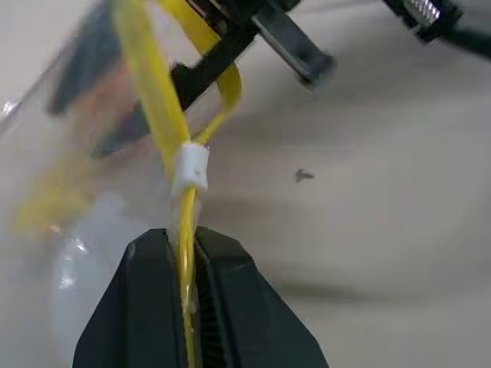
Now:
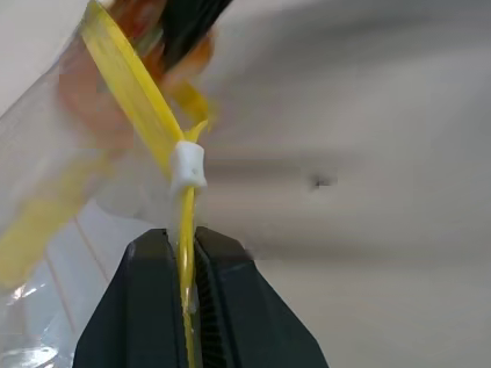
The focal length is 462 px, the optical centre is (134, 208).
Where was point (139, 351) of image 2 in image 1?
on the gripper
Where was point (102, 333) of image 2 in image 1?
on the gripper
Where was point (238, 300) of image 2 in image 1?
on the gripper
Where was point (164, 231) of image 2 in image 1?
on the gripper
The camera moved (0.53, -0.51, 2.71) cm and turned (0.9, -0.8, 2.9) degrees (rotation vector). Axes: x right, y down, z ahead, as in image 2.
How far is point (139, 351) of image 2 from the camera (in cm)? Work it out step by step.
Match in image 1: it moves with the camera, so can't triangulate
Depth: about 6.2 cm
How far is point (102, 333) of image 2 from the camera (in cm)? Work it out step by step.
Match in image 1: it moves with the camera, so can't triangulate
Depth: about 6.9 cm
